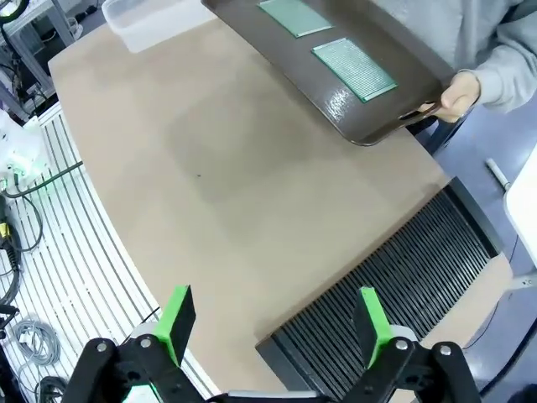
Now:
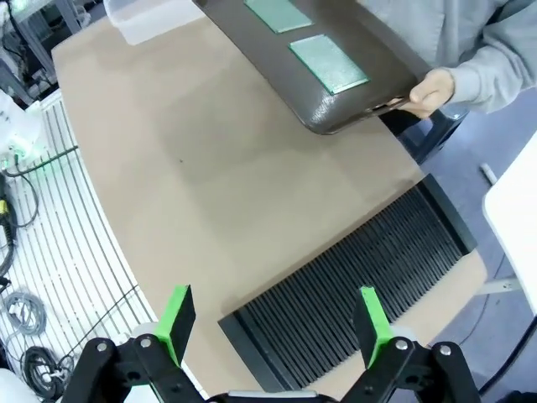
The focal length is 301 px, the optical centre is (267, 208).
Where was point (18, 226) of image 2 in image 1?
[23, 250]
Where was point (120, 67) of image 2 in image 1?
[124, 77]
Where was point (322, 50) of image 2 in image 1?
[346, 55]
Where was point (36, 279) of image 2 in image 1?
[46, 306]
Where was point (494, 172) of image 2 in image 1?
[500, 167]
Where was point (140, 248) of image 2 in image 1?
[162, 272]
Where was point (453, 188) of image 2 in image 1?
hidden
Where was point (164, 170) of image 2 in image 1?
[181, 185]
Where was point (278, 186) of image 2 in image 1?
[306, 198]
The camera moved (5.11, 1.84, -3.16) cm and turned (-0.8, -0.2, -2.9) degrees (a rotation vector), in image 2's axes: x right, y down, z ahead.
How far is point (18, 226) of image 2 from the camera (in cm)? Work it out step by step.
Match in image 1: (23, 250)
Lens distortion: too large to triangulate
Depth by eye ≈ 64.2 cm
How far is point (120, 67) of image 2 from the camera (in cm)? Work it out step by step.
Match in image 1: (124, 77)
Lens distortion: too large to triangulate
Depth by eye ≈ 63.4 cm
